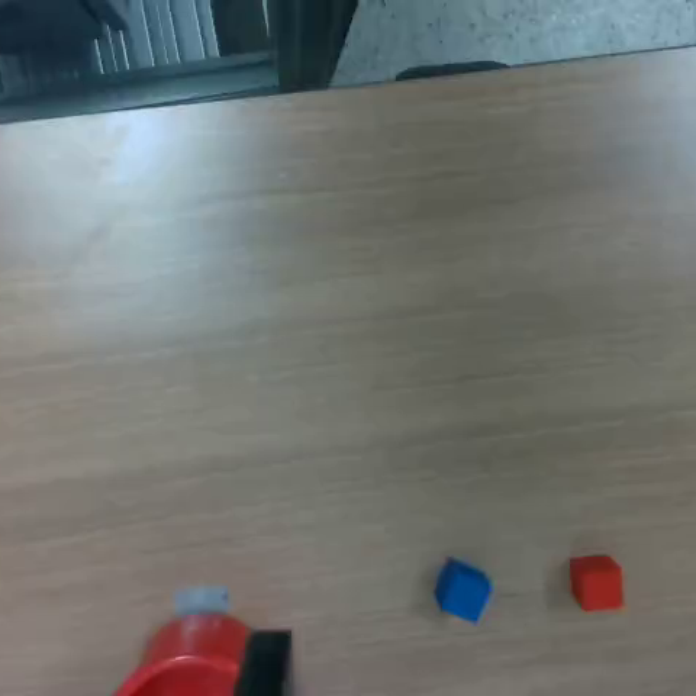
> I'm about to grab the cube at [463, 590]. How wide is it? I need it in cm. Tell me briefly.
About 3.3 cm, judging by the image.
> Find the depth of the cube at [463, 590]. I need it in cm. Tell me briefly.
Around 54.5 cm.
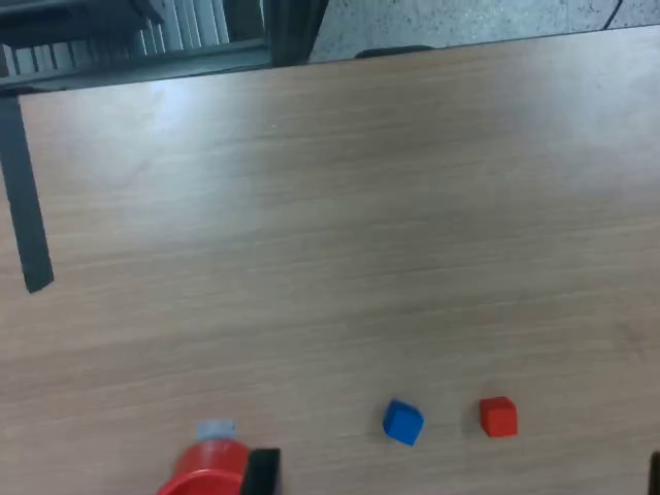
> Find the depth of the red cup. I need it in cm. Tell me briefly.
Around 49.2 cm.
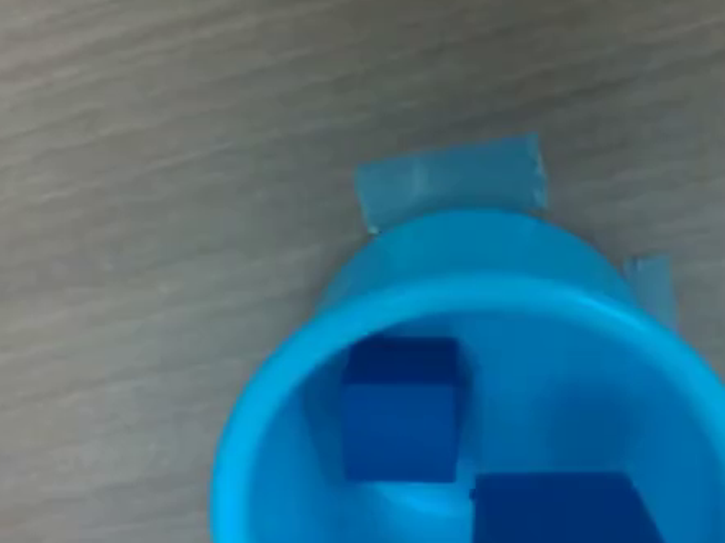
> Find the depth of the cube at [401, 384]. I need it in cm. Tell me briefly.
Around 22.1 cm.
